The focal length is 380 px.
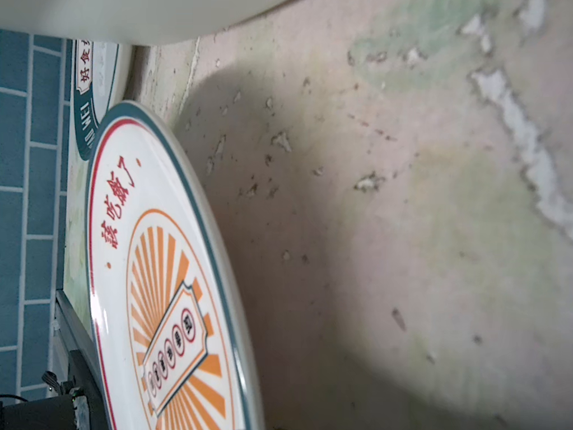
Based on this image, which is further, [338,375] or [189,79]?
[189,79]

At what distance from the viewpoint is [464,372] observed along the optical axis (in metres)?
0.073

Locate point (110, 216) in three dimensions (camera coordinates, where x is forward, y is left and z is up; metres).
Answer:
(0.178, 0.086, -0.001)

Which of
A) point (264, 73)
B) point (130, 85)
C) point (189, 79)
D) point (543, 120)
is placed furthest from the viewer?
point (130, 85)

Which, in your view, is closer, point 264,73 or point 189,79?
point 264,73

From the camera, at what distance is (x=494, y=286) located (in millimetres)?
70

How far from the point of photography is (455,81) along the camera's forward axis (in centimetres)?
7.8

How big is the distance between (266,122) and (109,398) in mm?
171

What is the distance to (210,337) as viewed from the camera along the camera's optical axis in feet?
0.380

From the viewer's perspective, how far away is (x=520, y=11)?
7.0 centimetres

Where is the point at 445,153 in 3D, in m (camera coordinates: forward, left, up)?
(0.078, -0.031, 0.011)

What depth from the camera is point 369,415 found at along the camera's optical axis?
0.089m

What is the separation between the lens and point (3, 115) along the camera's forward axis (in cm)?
50.0

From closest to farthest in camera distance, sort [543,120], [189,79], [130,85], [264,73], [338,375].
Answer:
[543,120] → [338,375] → [264,73] → [189,79] → [130,85]

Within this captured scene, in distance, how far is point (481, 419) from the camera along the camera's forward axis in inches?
2.74

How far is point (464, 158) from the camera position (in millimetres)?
75

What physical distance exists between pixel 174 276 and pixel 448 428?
0.098 meters

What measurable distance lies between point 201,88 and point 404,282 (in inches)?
5.21

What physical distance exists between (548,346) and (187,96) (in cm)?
17.3

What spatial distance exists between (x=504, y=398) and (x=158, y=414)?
144mm

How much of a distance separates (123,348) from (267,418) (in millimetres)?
106

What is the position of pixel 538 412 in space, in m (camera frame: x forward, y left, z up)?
(0.063, -0.040, -0.030)

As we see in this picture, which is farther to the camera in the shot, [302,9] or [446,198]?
[302,9]
